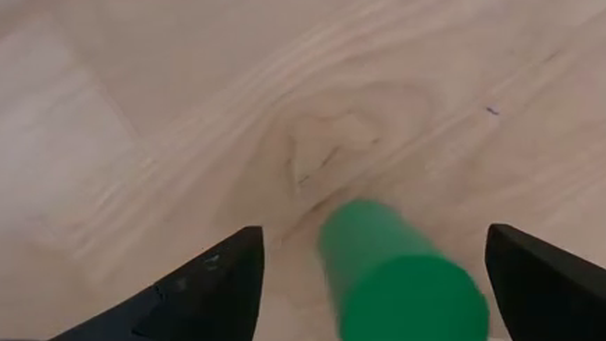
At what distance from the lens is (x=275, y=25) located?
0.139m

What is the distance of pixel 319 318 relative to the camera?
0.150 m

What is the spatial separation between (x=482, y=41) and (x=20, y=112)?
0.474 feet

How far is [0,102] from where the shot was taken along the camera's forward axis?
13.8 cm

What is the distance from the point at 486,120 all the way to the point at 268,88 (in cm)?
7.2

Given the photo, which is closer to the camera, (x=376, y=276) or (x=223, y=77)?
(x=376, y=276)

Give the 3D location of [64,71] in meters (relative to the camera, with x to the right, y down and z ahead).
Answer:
(-0.071, -0.030, 0.138)

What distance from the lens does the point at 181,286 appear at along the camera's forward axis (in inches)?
2.90

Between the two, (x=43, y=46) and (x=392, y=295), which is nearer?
(x=392, y=295)

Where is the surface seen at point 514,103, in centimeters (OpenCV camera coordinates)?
(7.0, -2.2, 14.5)

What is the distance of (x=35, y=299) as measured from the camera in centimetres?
14.5

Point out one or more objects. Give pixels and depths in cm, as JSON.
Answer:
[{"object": "green cylinder block", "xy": [396, 301], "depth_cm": 9.0}]

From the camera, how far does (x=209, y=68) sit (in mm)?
140

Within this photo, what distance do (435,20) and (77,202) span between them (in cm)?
12.5

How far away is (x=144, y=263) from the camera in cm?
14.5

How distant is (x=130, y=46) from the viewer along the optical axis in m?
0.138

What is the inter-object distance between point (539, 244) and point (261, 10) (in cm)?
10.1
